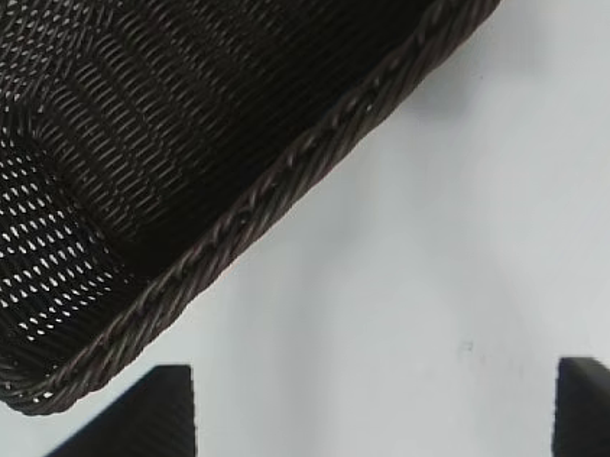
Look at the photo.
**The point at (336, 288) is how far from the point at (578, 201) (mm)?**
125

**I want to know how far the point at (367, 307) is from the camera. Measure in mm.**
368

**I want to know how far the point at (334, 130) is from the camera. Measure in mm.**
250

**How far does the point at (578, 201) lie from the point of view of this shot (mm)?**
329

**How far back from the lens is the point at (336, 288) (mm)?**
374

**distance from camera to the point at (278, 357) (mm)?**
385

